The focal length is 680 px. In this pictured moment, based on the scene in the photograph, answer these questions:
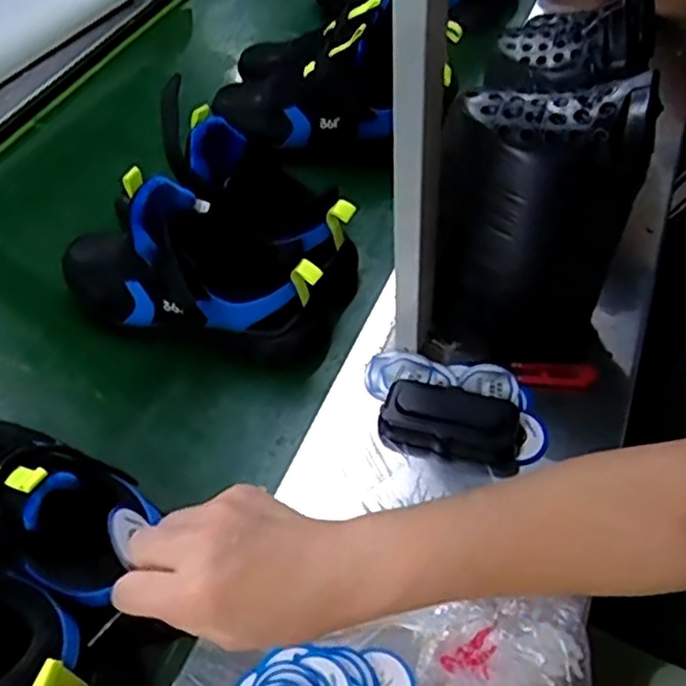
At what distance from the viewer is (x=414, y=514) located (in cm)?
37.0

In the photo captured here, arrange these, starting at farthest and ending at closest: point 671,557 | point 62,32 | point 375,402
1. point 62,32
2. point 375,402
3. point 671,557

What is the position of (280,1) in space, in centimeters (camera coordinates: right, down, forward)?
(-11.7, -64.6, 129.3)

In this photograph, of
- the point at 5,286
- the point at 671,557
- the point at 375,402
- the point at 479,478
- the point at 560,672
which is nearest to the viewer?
the point at 671,557

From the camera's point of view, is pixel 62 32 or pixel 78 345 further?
pixel 62 32

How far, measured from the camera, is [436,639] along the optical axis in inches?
16.87

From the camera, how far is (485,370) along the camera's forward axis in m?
0.581

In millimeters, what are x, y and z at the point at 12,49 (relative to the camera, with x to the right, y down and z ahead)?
(-508, -452, 1051)

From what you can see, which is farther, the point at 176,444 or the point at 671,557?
the point at 176,444

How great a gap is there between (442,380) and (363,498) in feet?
0.418

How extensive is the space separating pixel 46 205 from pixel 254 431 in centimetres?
41.7

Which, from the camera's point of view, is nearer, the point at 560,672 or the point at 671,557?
the point at 671,557

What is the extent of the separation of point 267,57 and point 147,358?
43.9cm

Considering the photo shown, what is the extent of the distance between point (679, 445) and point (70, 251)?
586 millimetres

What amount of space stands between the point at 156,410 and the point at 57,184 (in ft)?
1.200

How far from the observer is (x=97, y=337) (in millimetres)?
682

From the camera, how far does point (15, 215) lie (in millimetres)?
802

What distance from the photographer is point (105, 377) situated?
0.654 meters

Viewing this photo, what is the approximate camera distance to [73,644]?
0.422 m

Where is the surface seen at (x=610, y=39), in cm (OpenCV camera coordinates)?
(27.0, -30.8, 69.2)

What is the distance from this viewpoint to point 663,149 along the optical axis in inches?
39.42

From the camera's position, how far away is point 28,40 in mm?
1061

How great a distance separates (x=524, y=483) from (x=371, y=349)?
0.266 m
